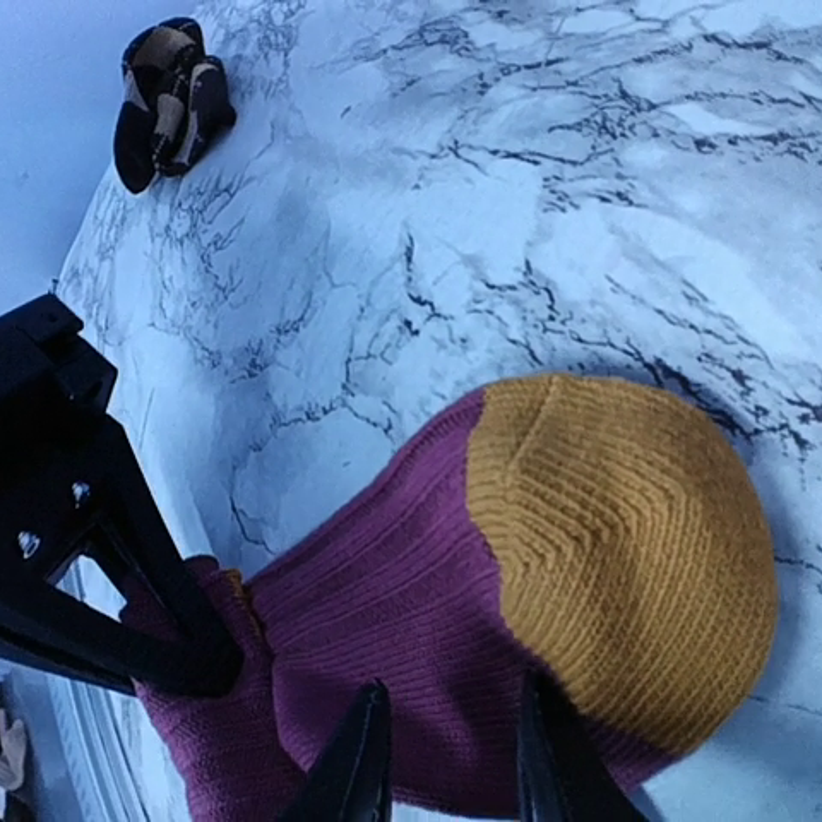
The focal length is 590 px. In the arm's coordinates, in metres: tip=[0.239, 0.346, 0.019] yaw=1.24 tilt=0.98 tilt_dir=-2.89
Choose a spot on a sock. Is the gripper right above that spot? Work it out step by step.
Sock: pixel (567, 526)
Going straight down, the gripper lands at: (474, 700)
Gap right in the image ~ 0.026 m
Gap up in the image ~ 0.030 m
Image right, in the arm's axes = (cos(yaw), sin(yaw)) = (cos(1.24), sin(1.24)) = (0.325, 0.946)
Image up, in the arm's axes = (-sin(yaw), cos(yaw)) = (-0.946, 0.325)
Move = gap right * image right + gap up * image up = 0.026 * (0.325, 0.946) + 0.030 * (-0.946, 0.325) = (-0.020, 0.034) m
Goal = tip + move = (0.239, 0.346) + (-0.020, 0.034) = (0.219, 0.380) m
Distance to move = sqrt((-0.020)**2 + 0.034**2) = 0.039 m
Lined up (within 0.02 m)? 0.039 >= 0.02, so no
